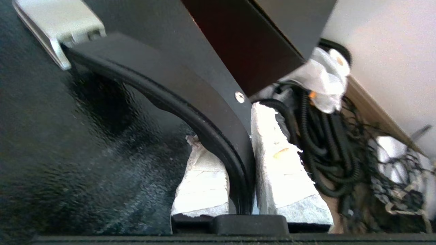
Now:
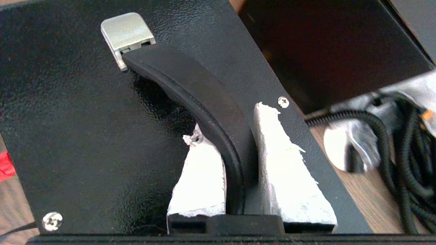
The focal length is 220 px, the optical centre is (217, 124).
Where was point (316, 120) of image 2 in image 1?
hidden
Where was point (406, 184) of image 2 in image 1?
[309, 149]
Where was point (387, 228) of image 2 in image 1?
hidden
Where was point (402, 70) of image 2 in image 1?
[288, 64]
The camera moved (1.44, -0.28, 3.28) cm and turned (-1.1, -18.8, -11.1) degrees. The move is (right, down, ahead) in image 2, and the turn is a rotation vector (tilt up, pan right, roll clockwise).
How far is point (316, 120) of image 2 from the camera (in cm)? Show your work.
In image 1: hidden, so can't triangulate
Depth ≈ 45.5 cm
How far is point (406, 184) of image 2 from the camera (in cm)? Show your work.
In image 1: (309, 149)
Lens distortion: small
With the camera's turn undone = (309, 149) rotated by (1.1, 18.8, 11.1) degrees = (402, 179)
Disparity in y = 179 − 184 = -5 px, too small to triangulate
Depth ≈ 45.6 cm
